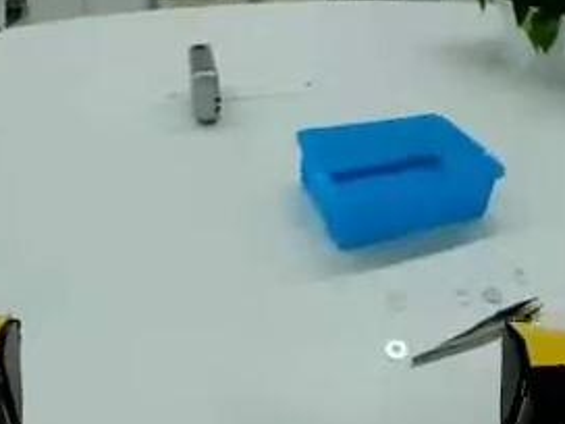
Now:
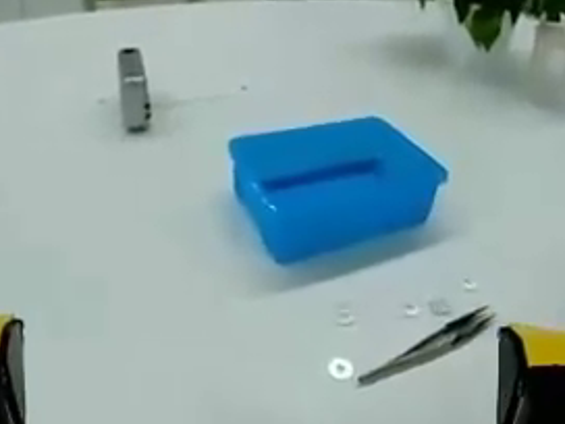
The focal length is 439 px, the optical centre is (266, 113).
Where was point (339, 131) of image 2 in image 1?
[402, 127]
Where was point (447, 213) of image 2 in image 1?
[503, 207]
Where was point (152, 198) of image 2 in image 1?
[222, 186]
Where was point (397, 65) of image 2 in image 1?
[458, 65]
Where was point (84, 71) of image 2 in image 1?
[153, 66]
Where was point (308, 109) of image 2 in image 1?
[372, 106]
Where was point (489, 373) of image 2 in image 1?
hidden
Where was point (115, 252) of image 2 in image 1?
[185, 235]
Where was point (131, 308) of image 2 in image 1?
[200, 287]
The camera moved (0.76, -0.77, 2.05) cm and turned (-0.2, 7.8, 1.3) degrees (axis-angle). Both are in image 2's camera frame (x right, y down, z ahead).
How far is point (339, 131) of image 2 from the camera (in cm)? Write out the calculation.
Match in image 1: (402, 127)
Lens distortion: small
With the camera's turn undone = (402, 127) rotated by (0.2, -7.8, -1.3) degrees = (339, 123)
Shift in y = 123 - 131 = -8 px, too small to triangulate
Depth ~ 43.9 cm
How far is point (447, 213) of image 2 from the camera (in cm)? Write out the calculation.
Match in image 1: (503, 207)
Lens distortion: too large to triangulate
Depth ~ 39.2 cm
